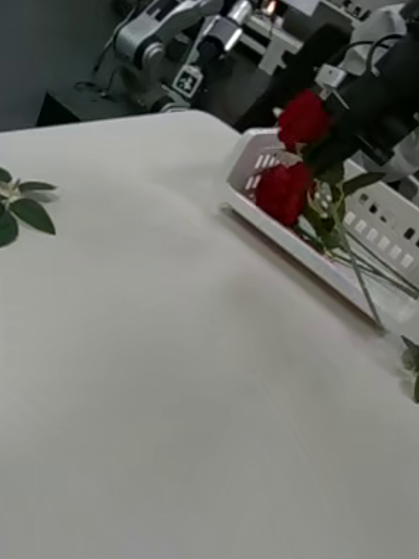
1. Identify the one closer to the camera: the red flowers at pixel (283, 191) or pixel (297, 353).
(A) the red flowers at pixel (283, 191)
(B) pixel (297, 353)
(B) pixel (297, 353)
